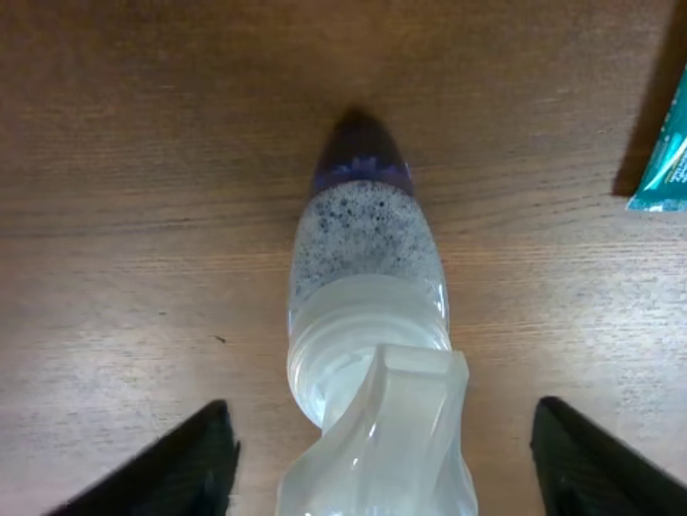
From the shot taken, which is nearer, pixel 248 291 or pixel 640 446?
pixel 248 291

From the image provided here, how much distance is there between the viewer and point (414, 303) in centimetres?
11.6

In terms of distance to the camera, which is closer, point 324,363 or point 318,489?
point 318,489

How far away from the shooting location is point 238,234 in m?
0.24

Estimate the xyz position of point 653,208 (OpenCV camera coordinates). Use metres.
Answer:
(0.152, -0.024, 0.214)

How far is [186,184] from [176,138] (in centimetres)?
2.1

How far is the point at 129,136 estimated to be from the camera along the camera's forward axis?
21.8 centimetres

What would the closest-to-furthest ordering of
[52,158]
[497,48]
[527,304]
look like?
[497,48]
[52,158]
[527,304]

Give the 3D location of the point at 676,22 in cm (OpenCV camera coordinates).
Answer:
(14.2, -10.1, 18.4)

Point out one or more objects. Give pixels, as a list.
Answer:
- clear bottle (367,273)

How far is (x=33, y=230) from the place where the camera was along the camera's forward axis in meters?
0.24

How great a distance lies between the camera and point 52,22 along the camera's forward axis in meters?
0.20

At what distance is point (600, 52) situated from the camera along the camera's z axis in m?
0.19

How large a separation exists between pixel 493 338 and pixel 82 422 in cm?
25.1

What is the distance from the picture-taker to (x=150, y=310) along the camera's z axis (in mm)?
258

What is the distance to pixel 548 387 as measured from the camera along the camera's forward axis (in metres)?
0.27

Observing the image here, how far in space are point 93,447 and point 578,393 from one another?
0.999 feet

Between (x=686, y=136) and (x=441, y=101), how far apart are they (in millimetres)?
110
